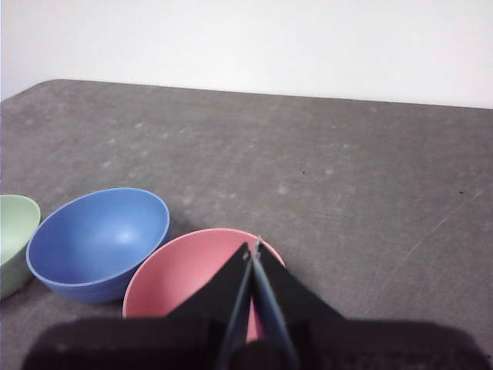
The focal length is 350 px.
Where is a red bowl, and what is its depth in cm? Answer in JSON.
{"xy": [183, 265], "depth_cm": 37.3}
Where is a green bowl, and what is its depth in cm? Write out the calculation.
Position in the image: (19, 211)
Edges: (20, 195), (20, 287)
Span in pixels = 287 - 195 = 92 px
Actual span ≈ 11.5 cm
Depth = focal length · actual span / span in pixels = 350 · 11.5 / 92 = 43.8 cm
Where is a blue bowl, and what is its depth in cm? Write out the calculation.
Position in the image: (86, 250)
Edges: (56, 291), (138, 189)
Span in pixels = √((138 - 56)² + (291 - 189)²) = 131 px
Actual span ≈ 14.7 cm
Depth = focal length · actual span / span in pixels = 350 · 14.7 / 131 = 39.3 cm
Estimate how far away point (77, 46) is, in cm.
88.3
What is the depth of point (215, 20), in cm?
74.3
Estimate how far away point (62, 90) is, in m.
0.901
